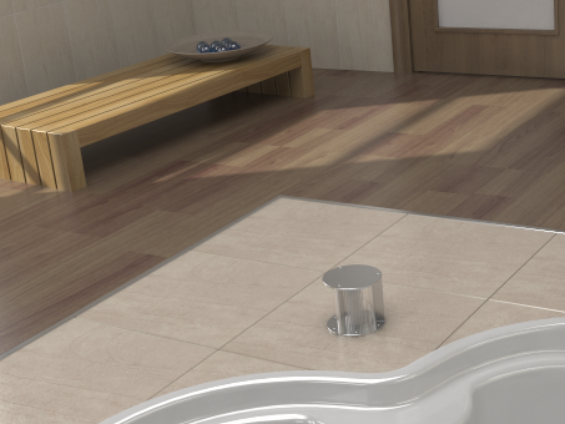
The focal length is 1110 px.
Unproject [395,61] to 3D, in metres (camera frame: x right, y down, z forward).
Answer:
(0.55, -0.72, 5.31)

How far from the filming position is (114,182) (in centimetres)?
414

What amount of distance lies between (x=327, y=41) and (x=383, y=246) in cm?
243

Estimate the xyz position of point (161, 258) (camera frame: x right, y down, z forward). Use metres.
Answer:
(-0.36, 0.14, 3.37)

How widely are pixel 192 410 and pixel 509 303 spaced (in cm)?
87

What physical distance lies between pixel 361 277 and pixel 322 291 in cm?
29

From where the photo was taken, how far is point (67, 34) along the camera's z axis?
17.1 feet

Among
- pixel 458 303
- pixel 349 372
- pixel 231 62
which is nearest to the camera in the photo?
pixel 349 372

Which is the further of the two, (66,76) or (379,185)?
(66,76)

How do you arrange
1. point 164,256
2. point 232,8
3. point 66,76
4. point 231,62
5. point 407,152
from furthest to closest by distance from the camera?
point 232,8 > point 66,76 > point 231,62 > point 407,152 > point 164,256

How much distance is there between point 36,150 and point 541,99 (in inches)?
81.8

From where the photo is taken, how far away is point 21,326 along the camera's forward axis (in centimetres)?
302

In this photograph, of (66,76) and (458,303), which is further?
(66,76)

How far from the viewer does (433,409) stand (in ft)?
8.09

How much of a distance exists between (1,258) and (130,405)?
3.76 feet

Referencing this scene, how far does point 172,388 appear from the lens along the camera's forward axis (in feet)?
8.51

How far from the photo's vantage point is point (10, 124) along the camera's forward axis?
4232mm

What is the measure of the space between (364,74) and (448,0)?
1.84 feet

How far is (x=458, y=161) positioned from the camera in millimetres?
3953

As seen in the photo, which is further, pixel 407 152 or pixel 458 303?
pixel 407 152

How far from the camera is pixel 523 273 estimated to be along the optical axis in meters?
2.98

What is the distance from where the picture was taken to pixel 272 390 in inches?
100

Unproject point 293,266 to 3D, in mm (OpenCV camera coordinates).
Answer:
(33, 157, 3205)
